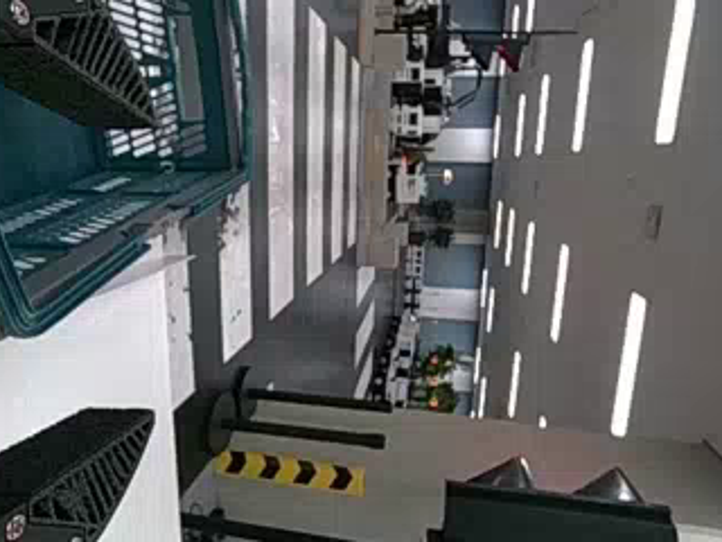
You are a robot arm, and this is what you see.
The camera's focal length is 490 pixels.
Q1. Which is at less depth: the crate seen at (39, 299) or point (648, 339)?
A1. crate seen at (39, 299)

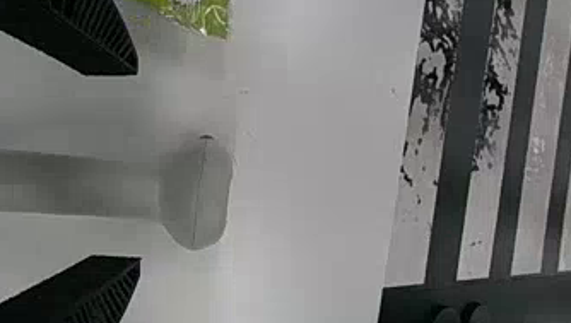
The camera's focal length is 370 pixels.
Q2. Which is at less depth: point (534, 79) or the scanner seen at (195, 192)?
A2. scanner seen at (195, 192)

